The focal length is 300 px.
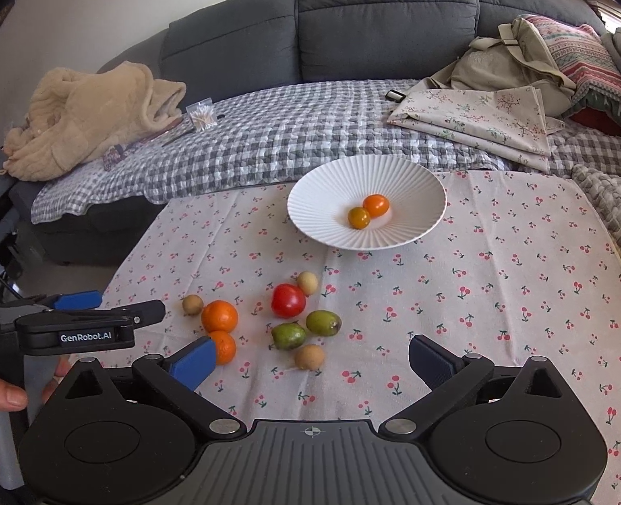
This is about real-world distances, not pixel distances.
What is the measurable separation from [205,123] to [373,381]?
28.75 inches

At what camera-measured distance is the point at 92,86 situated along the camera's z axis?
84.6cm

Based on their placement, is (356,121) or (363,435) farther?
(356,121)

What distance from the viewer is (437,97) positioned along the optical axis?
0.56 m

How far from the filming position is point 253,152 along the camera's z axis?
55.1cm

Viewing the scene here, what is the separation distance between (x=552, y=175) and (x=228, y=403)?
0.59m

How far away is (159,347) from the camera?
33.8 cm

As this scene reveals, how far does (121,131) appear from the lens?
3.055ft

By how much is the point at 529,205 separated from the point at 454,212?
12.5cm

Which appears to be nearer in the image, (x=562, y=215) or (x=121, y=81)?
(x=562, y=215)

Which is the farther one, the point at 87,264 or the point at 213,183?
the point at 87,264

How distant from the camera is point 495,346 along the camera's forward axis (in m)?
0.25

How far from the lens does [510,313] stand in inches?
10.42

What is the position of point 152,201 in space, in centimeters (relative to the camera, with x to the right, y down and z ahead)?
(-37.2, -12.3, 63.1)

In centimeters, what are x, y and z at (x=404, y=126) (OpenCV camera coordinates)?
(16.7, -22.8, 48.8)

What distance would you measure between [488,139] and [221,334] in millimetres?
507

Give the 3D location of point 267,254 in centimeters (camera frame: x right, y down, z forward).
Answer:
(-6.0, 0.3, 41.5)

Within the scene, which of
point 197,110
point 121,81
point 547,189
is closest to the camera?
point 547,189

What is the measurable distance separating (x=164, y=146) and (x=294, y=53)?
537mm

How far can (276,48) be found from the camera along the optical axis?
0.85 m

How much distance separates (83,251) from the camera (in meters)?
0.98

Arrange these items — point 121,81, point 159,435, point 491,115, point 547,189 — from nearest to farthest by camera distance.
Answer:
point 159,435
point 547,189
point 491,115
point 121,81

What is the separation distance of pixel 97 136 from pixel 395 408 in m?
1.33
